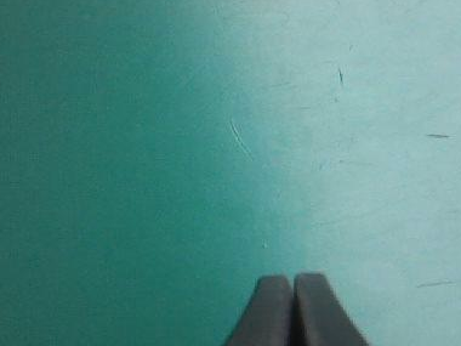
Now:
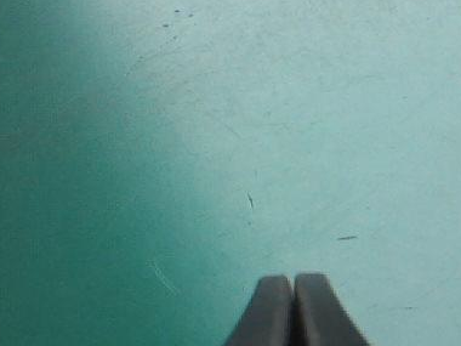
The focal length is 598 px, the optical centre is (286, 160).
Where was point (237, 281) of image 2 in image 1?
[315, 158]
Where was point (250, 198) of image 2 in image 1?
[341, 74]
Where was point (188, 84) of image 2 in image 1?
out of view
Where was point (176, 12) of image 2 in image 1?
out of view
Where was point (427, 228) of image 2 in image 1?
out of view
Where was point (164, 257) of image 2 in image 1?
[243, 120]
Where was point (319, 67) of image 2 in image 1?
out of view
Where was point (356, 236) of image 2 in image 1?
[448, 135]
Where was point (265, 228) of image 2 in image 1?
[352, 109]
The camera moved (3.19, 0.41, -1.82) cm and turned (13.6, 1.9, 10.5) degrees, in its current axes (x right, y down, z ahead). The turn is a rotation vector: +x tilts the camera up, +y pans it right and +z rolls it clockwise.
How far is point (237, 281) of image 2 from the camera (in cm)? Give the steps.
Match in image 1: (315, 158)
Lens distortion: small
Without the rotation = (315, 158) rotated by (-13.6, -1.9, -10.5) degrees = (308, 298)
Shift in x = 308 - 237 = 71 px
Pixels from centre = 308 - 286 = 22 px
Depth = (focal length * move right - pixels from centre * move ahead) / shift = (598 * 3.19 - 22 * (-1.82)) / 71 = (1907.62 - (-40.04)) / 71 = 1947.66 / 71 = 27.4 cm
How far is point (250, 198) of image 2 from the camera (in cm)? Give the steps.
Match in image 1: (341, 74)
Lens distortion: small
Without the rotation = (341, 74) rotated by (-13.6, -1.9, -10.5) degrees = (317, 209)
Shift in x = 317 - 250 = 67 px
Pixels from centre = 317 - 286 = 31 px
Depth = (focal length * move right - pixels from centre * move ahead) / shift = (598 * 3.19 - 31 * (-1.82)) / 67 = (1907.62 - (-56.42)) / 67 = 1964.04 / 67 = 29.3 cm
